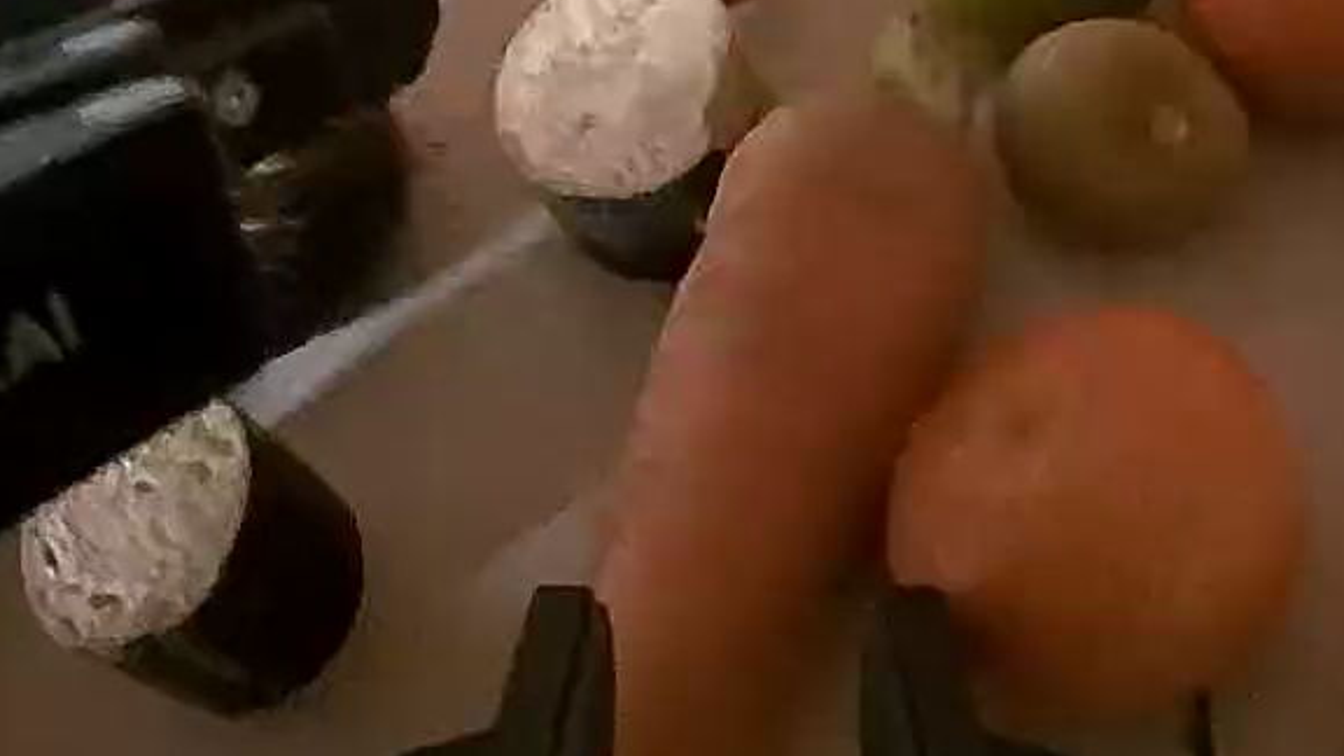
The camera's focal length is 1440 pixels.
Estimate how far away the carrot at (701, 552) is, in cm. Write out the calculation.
Actual size ~ 2.3 cm
Edges: (607, 516), (824, 601)
Size in the image = sqrt((824 - 607)**2 + (601 - 516)**2) = 233 px
Distance from the camera = focal length * actual size / size in the image = 1440 * 2.3 / 233 = 14.2 cm
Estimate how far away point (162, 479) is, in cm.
15.0
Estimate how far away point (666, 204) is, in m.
0.161
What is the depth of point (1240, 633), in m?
0.120
